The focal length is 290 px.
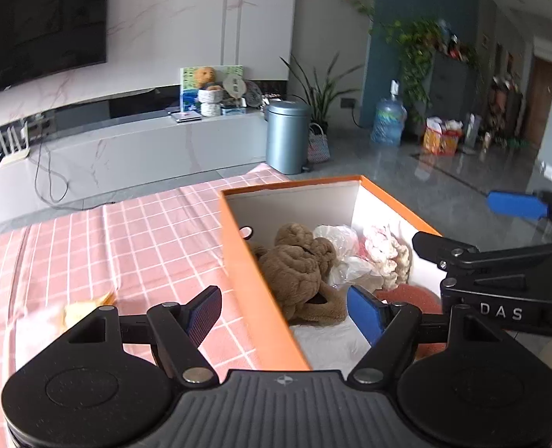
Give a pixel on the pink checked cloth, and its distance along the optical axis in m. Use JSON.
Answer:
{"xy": [127, 235], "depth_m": 0.432}

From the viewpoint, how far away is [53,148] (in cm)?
112.6

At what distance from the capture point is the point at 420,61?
2.025 meters

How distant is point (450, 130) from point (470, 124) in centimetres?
86.2

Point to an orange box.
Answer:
(244, 273)

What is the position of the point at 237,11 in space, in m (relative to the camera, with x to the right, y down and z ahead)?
(-0.245, -1.300, 1.416)

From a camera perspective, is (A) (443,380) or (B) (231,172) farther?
(B) (231,172)

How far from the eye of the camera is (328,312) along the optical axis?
27.8cm

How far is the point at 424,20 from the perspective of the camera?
6.186ft

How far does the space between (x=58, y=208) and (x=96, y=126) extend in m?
0.507

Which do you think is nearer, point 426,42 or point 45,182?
point 45,182

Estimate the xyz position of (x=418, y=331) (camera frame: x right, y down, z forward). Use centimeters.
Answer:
(4.7, 3.6, 8.3)

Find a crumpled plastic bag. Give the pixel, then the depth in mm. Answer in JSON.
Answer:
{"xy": [341, 250], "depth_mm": 348}

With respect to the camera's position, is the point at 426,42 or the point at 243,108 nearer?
the point at 243,108

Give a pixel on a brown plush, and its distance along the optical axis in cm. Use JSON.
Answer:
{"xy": [298, 270], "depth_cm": 26.1}

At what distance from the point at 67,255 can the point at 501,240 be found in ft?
5.806

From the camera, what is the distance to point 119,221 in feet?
1.521

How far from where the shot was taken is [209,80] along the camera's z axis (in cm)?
149.3

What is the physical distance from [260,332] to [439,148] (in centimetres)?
266.9

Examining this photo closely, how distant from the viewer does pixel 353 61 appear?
6.606ft

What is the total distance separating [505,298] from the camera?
87mm
